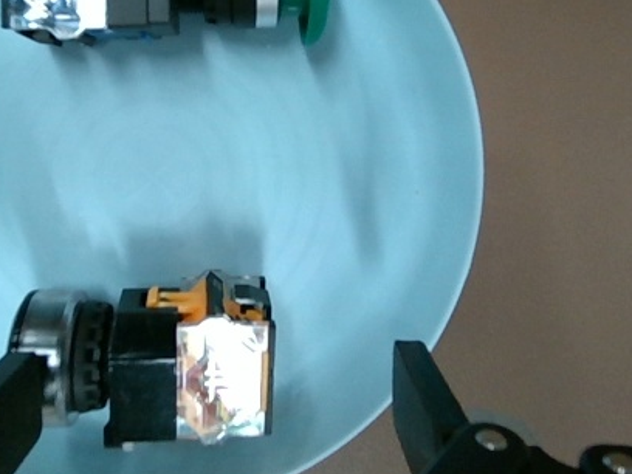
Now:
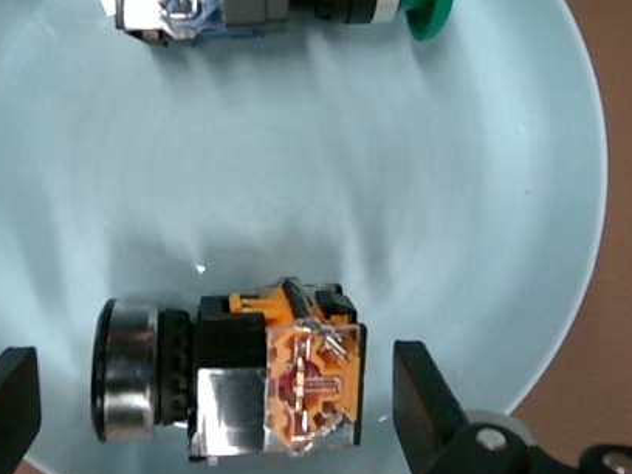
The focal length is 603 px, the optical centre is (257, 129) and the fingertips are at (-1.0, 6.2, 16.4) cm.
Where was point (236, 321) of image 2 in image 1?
[148, 316]
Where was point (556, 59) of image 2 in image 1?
[438, 65]
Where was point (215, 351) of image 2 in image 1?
[126, 345]
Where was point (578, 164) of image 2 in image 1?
[460, 167]
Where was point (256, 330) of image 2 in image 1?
[166, 326]
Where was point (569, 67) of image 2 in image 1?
[450, 73]
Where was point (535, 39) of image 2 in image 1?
[418, 45]
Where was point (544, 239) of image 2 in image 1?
[430, 236]
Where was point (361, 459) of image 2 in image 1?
[275, 446]
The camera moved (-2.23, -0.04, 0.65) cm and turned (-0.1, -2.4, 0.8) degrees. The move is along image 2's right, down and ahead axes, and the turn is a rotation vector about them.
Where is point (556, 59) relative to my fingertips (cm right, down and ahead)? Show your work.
In image 1: (438, 65)
Lens distortion: small
Corrected for the turn = (438, 65) rotated by (0.1, 2.4, -0.8) degrees = (465, 60)
Shift in x = 465 - 556 = -91 px
Pixels from centre = 465 - 257 = 208 px
Depth = (focal length * move right - pixels from centre * move ahead) / shift = (603 * (-2.23) - 208 * 0.65) / (-91) = (-1344.69 - 135.2) / (-91) = -1479.89 / (-91) = 16.3 cm
Right of the camera = (x - centre x) * depth / focal length = (556 - 257) * 16.3 / 603 = 8.1 cm
Down from the camera = (y - centre y) * depth / focal length = (59 - 129) * 16.3 / 603 = -1.9 cm
Offset = (right, down, depth) - fingertips = (8.1, -1.9, 16.3) - (-1.0, 6.2, 16.4) = (9.1, -8.1, -0.1) cm
Between the fingers? no
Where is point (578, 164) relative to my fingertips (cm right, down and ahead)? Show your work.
In image 1: (460, 167)
Lens distortion: small
Corrected for the turn = (460, 167) rotated by (0.1, 2.4, -0.8) degrees = (489, 163)
Shift in x = 489 - 578 = -89 px
Pixels from centre = 489 - 257 = 232 px
Depth = (focal length * move right - pixels from centre * move ahead) / shift = (603 * (-2.23) - 232 * 0.65) / (-89) = (-1344.69 - 150.8) / (-89) = -1495.49 / (-89) = 16.8 cm
Right of the camera = (x - centre x) * depth / focal length = (578 - 257) * 16.8 / 603 = 8.9 cm
Down from the camera = (y - centre y) * depth / focal length = (164 - 129) * 16.8 / 603 = 1.0 cm
Offset = (right, down, depth) - fingertips = (8.9, 1.0, 16.8) - (-1.0, 6.2, 16.4) = (9.9, -5.2, 0.4) cm
Between the fingers? no
